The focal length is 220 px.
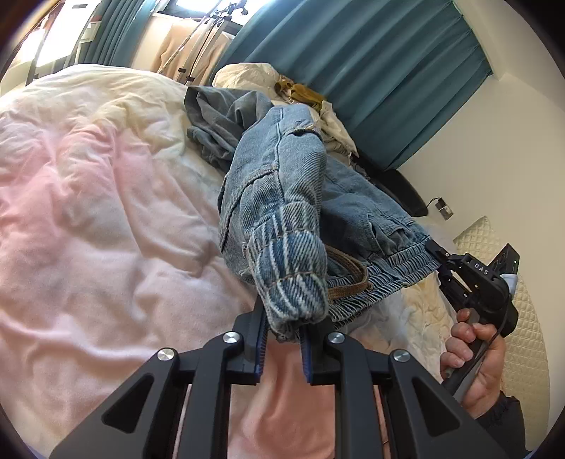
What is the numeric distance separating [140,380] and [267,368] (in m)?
0.155

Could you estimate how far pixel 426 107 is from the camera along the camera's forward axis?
1.266 m

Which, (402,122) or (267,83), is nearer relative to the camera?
(267,83)

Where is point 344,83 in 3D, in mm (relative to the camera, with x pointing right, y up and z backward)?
(437, 1092, -1164)

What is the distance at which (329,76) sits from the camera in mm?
1119

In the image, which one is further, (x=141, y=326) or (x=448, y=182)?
(x=448, y=182)

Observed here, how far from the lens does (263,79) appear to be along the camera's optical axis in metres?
0.889

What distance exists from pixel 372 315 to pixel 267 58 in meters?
1.438

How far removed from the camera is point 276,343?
0.208 m

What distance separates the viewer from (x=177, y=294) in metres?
0.171

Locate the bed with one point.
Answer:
(88, 212)

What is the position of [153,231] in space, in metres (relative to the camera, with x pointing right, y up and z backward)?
(-0.132, 0.010, -0.195)

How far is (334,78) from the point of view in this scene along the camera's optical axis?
112.9 cm

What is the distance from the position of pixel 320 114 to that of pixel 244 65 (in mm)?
483

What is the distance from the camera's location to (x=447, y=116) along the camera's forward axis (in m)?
1.286

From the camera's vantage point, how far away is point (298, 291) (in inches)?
3.14

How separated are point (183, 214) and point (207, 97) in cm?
27.0

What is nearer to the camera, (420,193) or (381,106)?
(381,106)
